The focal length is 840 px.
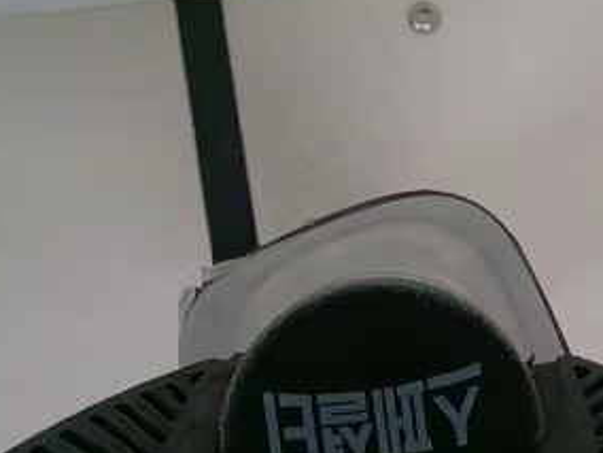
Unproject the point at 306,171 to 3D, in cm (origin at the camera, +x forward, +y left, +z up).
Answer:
(34.1, -0.3, 2.1)

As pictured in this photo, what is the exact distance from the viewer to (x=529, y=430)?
92 millimetres

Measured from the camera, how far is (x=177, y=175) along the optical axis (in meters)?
0.345

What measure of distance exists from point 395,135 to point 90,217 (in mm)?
123

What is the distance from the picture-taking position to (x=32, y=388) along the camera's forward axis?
13.03 inches

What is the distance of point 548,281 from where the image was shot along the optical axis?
32.4cm

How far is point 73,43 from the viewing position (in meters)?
0.359

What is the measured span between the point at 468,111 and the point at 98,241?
154 millimetres

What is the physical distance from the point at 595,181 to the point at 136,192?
0.183 m

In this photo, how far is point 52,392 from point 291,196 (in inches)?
4.61

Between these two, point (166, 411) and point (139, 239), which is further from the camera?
point (139, 239)

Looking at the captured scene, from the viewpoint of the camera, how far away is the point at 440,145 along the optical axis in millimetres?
339

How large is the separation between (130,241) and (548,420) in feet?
0.858

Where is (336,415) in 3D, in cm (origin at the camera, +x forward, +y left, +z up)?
(9.4, -0.4, -2.1)

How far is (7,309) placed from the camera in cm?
33.8

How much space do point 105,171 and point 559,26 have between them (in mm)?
193

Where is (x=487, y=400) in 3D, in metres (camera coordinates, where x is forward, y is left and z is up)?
(0.092, -0.021, -0.020)

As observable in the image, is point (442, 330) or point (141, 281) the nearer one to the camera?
point (442, 330)

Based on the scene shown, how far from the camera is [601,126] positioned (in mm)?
336

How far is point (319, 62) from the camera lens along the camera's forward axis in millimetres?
350
